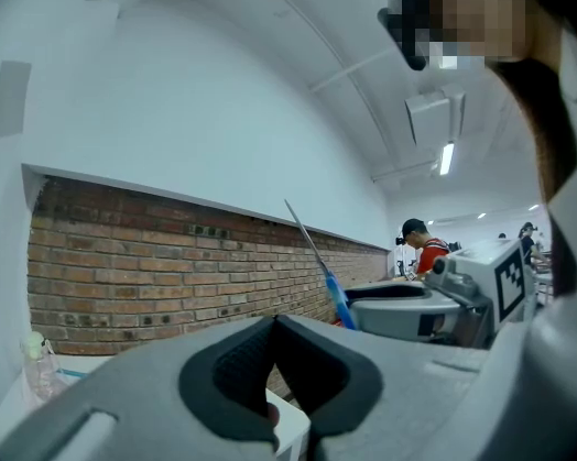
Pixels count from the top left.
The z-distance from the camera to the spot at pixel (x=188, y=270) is 67.6 centimeters.
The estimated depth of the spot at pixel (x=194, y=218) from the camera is 72.8 centimeters.
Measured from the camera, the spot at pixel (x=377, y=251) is 335.1 centimeters away.
